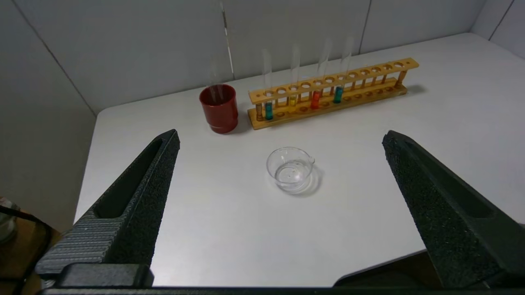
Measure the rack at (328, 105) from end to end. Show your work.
True size ~ 39.8 cm
Edges: (247, 111), (405, 76)
Apparent size = sqrt((405 - 247)**2 + (111 - 76)**2) = 162 px
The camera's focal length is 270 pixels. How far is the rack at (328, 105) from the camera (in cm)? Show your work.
Distance = focal length * true size / apparent size = 270 * 39.8 / 162 = 66.3 cm
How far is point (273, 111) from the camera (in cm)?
64.2
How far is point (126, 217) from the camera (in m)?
0.08
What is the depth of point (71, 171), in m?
0.89
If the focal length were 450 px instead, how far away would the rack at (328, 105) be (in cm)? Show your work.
Distance = focal length * true size / apparent size = 450 * 39.8 / 162 = 110.6 cm
